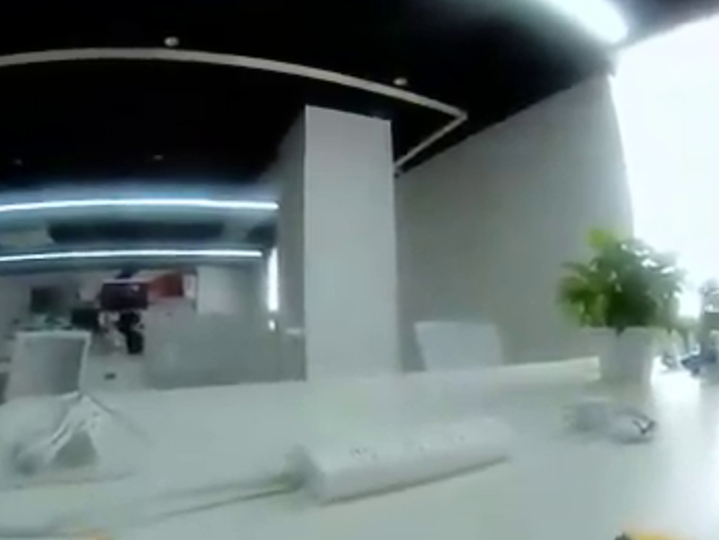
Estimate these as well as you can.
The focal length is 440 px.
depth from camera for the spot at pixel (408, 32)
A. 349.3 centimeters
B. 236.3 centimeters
B

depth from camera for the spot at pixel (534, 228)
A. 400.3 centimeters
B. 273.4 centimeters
B

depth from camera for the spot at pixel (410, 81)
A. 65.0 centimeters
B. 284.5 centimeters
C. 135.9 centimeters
B

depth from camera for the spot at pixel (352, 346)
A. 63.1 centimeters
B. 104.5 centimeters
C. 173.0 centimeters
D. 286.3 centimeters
D

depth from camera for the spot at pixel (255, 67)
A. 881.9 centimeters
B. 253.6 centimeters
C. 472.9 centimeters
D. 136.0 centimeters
B

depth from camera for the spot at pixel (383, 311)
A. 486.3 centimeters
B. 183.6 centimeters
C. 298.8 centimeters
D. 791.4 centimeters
C

